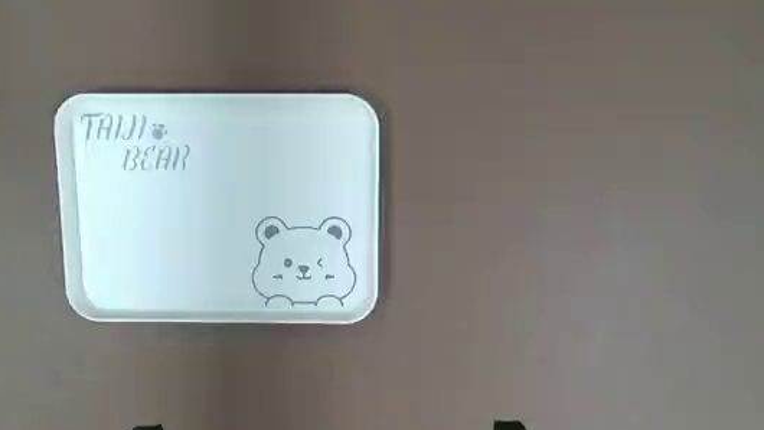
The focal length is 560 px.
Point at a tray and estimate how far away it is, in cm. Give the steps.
Pixel: (214, 207)
Edge pixels: (61, 208), (378, 208)
Size in pixels = 378 - 61 = 317 px
Real size: about 31.2 cm
Distance = focal length * real size / size in pixels = 560 * 31.2 / 317 = 55.1 cm
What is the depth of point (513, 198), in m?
0.541
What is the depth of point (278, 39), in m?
0.524
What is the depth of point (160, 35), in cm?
52.5
